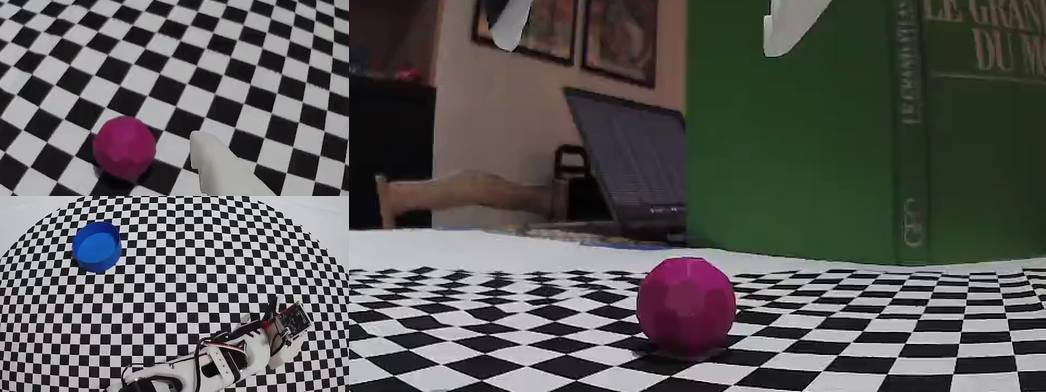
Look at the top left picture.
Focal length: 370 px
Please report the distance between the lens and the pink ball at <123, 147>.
7.2 inches
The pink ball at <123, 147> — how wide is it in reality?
1.3 inches
